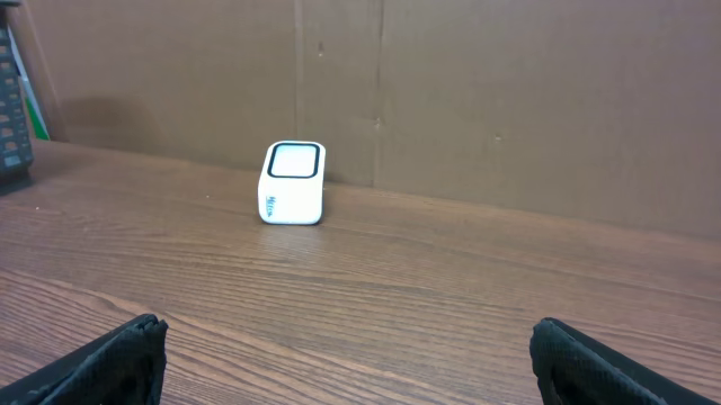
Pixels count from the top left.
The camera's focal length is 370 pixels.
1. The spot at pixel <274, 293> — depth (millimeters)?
389mm
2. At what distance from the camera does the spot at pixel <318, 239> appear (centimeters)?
49.2cm
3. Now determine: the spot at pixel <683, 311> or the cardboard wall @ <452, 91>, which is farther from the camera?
the cardboard wall @ <452, 91>
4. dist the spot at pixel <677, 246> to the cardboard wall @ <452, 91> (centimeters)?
38.7cm
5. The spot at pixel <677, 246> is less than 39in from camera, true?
yes
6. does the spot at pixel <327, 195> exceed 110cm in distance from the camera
no
